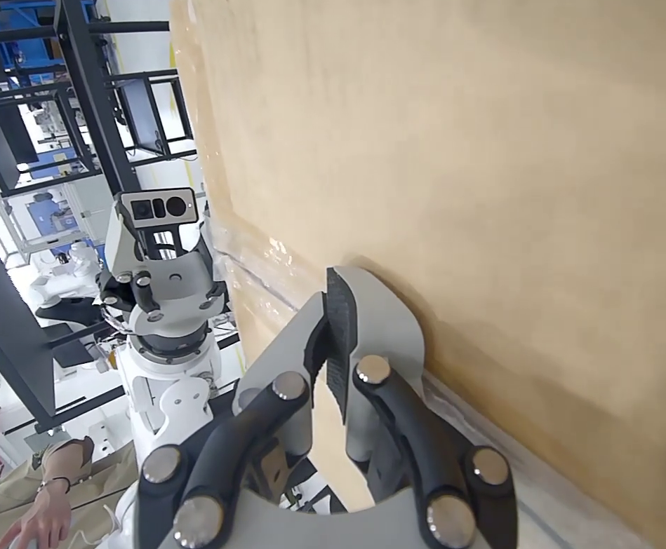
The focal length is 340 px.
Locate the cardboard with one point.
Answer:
(534, 150)

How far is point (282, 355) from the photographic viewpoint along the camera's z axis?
9.3cm

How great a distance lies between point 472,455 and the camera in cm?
6.8

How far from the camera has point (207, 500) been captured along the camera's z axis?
0.059m

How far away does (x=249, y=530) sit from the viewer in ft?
0.192

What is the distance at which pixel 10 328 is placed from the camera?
0.691 meters

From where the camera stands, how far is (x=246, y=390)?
3.34 inches

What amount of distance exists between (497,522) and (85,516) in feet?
3.058

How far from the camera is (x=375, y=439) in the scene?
3.23 inches

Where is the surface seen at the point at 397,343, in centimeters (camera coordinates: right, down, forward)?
(1.7, 1.9, 9.0)

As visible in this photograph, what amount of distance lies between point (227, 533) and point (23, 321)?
3.316 feet

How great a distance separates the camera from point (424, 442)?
67 millimetres

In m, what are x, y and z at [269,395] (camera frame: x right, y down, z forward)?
(-0.015, 0.028, 0.079)
